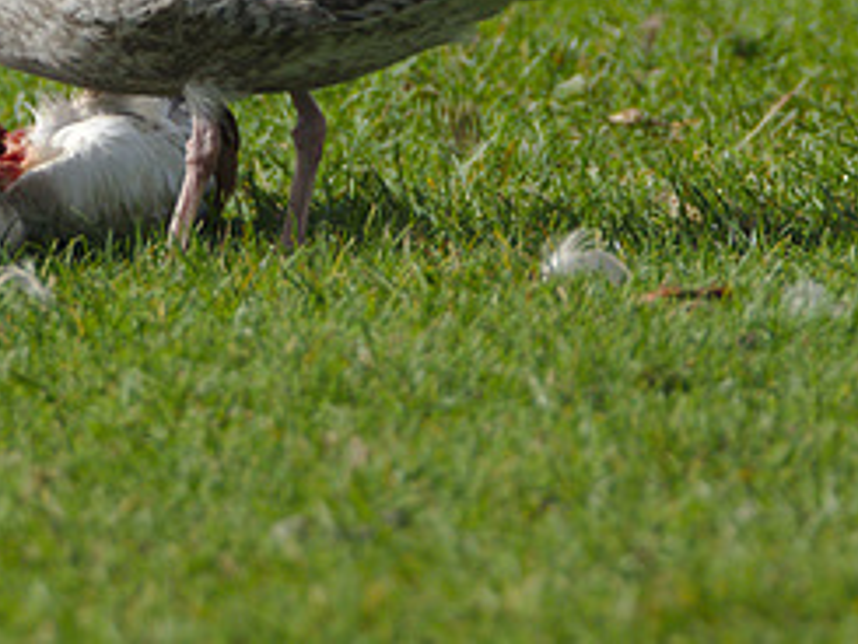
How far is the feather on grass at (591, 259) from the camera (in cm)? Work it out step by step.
Edge pixels: (540, 266), (630, 273)
Real size ≈ 17.6 cm
Size in the image = √((630 − 540)² + (273 − 266)²) = 90 px
Focal length ≈ 4950 px
Depth = focal length × real size / size in the image = 4950 × 17.6 / 90 = 968.0 cm
